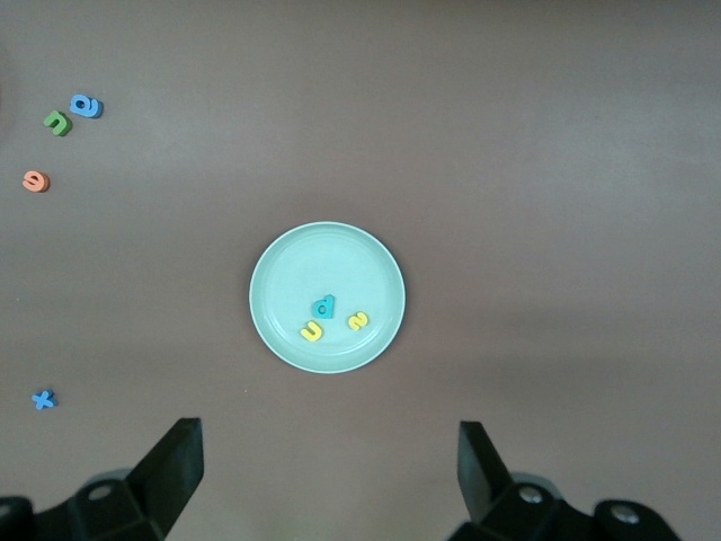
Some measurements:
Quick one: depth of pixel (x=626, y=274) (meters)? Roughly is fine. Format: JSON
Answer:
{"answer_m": 0.58}
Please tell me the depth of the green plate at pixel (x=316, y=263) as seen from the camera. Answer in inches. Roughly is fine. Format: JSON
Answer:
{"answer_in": 22}
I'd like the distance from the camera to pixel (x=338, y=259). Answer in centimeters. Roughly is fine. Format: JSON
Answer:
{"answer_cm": 57}
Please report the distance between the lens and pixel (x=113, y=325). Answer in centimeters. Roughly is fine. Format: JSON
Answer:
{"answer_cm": 59}
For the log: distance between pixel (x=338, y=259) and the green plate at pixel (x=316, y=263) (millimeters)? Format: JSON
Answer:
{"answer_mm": 30}
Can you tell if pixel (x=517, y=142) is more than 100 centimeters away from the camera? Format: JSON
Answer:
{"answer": false}
